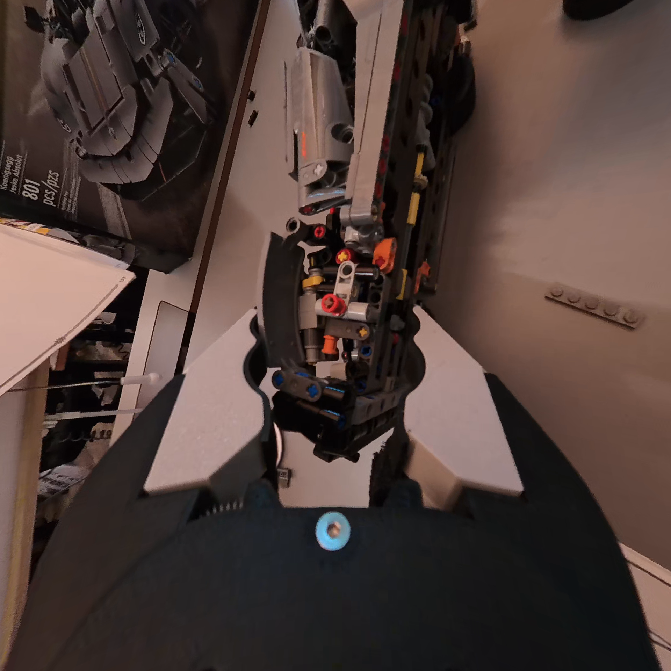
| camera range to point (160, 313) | 43.4 cm |
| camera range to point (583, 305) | 14.9 cm |
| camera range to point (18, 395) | 18.2 cm |
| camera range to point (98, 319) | 160.5 cm |
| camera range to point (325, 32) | 11.3 cm |
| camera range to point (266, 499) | 5.7 cm |
